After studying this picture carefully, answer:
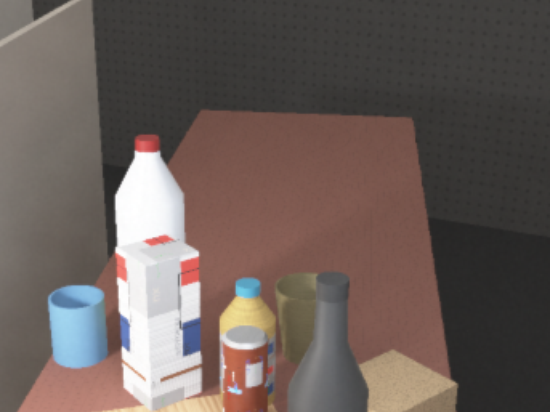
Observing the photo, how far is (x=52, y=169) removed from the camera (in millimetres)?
2167

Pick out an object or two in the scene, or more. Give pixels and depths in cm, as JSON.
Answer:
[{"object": "box", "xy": [159, 319], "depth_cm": 115.5}]

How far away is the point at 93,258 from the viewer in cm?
254.4

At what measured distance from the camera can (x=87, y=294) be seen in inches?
52.25

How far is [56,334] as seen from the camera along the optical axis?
4.200ft

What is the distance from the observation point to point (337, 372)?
0.867 meters

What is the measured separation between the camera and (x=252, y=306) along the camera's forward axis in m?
1.161

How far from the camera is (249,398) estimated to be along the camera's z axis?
1.105 meters
